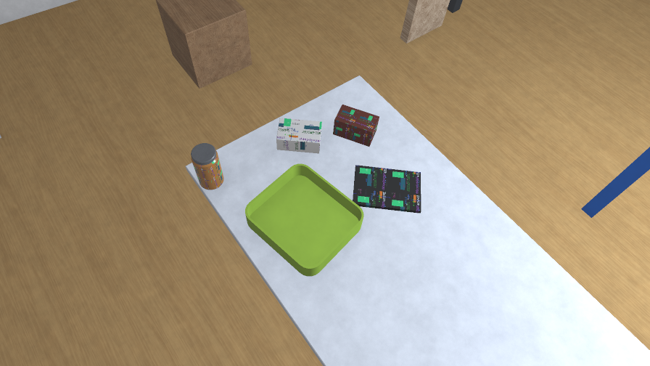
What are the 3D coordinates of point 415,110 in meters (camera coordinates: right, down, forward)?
(0.547, -0.442, 2.709)

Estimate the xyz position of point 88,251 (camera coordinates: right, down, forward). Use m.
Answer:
(-1.126, 0.326, 2.126)

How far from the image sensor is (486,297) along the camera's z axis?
1.226 m

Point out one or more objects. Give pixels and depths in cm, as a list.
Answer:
- box (299, 135): 141.9 cm
- bin (304, 218): 132.2 cm
- book (387, 189): 138.1 cm
- jar (207, 165): 125.3 cm

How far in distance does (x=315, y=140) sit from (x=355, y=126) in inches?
5.33

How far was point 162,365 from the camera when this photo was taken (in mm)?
1876

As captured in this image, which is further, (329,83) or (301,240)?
(329,83)

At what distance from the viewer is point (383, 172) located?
55.64 inches

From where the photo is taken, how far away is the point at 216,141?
98.67 inches

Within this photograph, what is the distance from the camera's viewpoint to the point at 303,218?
4.342 feet

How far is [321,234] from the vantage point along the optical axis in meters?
1.297

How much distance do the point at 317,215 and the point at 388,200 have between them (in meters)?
0.221

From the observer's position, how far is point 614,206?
2.413 m

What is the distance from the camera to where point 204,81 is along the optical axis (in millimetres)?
2688

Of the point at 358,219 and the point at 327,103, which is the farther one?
the point at 327,103

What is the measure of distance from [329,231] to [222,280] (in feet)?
3.194

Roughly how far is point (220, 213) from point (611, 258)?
199.9 centimetres

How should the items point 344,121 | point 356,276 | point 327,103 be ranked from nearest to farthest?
1. point 356,276
2. point 344,121
3. point 327,103
